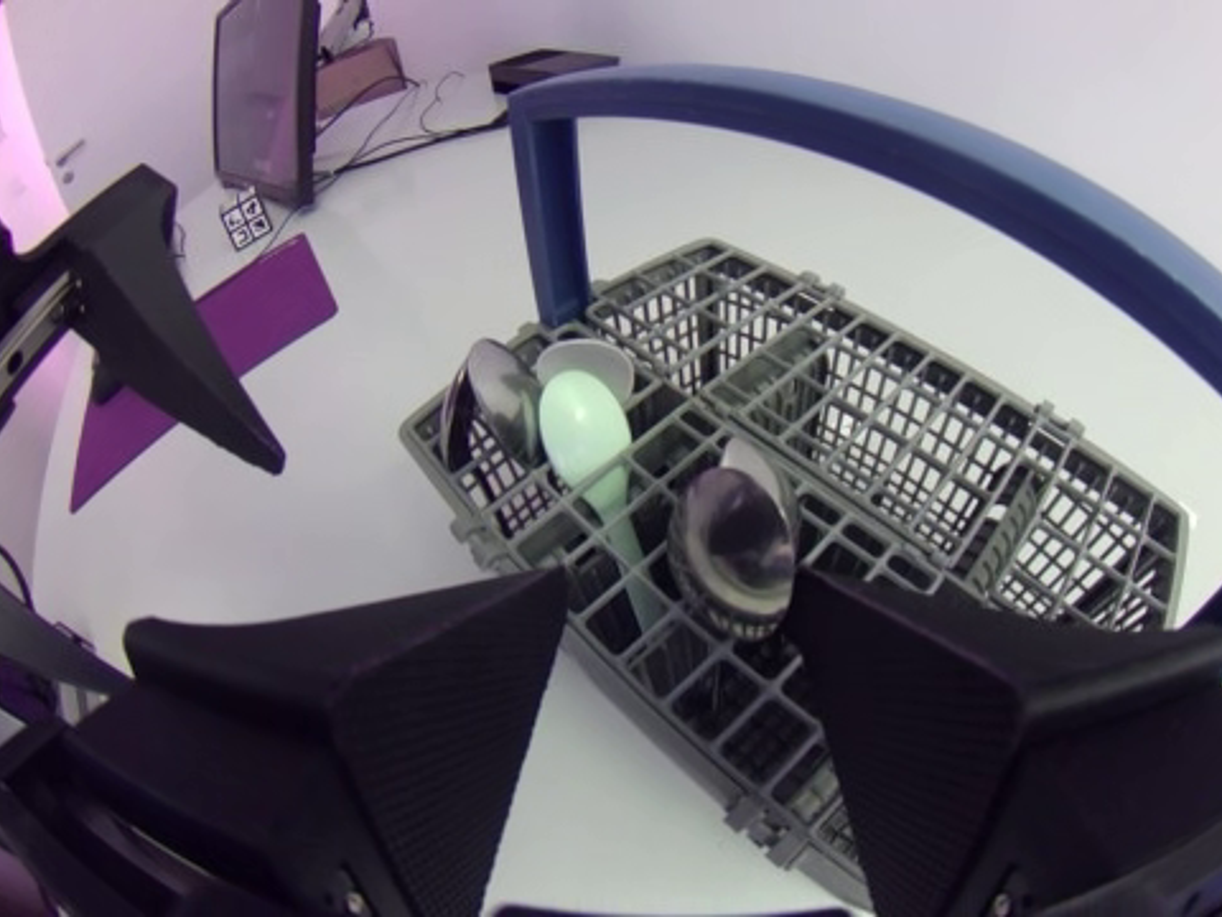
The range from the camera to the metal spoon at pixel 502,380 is 14.7cm.
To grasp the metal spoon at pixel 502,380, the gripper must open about 1.7cm.
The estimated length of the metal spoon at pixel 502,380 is 3.6cm.
